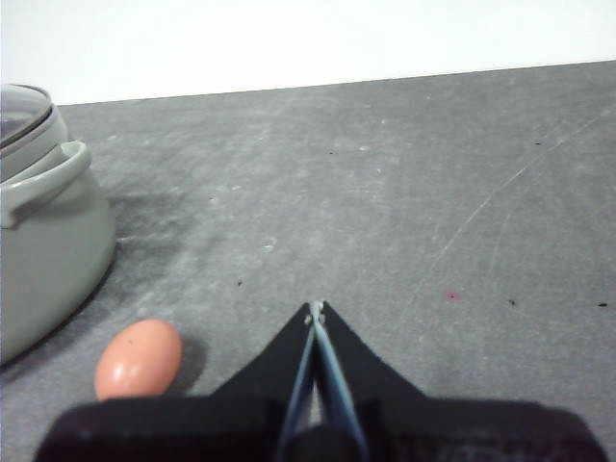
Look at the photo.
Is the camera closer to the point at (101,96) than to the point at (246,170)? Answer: Nope
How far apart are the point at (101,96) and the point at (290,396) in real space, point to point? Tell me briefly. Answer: Estimated: 94.5 cm.
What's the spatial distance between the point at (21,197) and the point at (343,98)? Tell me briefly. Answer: Close to 51.7 cm.
